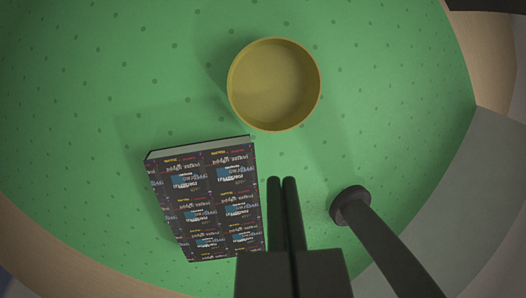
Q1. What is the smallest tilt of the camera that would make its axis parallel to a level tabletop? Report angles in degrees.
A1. approximately 64°

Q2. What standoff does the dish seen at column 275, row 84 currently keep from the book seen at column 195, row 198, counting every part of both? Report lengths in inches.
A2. approximately 0.6 inches

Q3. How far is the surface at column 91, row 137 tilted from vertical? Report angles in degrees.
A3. approximately 90°

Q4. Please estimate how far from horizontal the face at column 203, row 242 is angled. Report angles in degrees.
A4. approximately 0°

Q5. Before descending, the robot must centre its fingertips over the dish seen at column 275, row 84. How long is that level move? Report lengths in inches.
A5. approximately 2.0 inches

